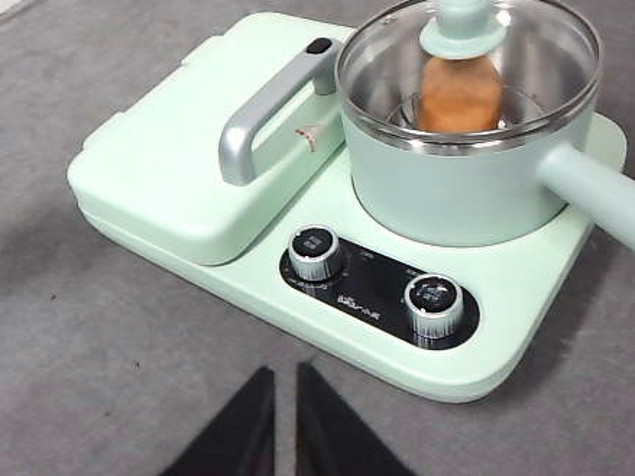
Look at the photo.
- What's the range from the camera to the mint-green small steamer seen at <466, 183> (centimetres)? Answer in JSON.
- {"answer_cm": 38.1}
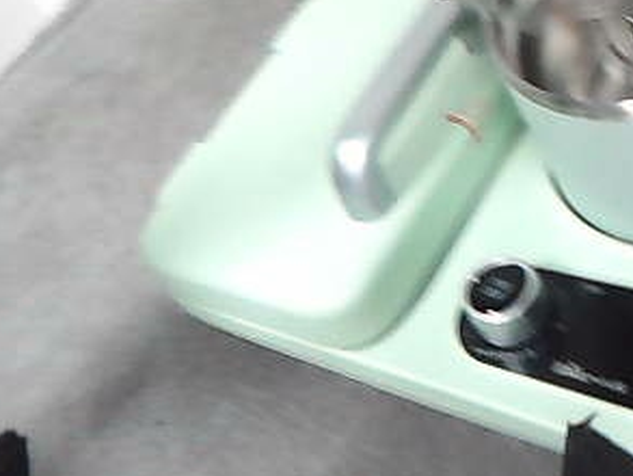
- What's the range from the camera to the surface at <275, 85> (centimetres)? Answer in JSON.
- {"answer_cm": 55.3}
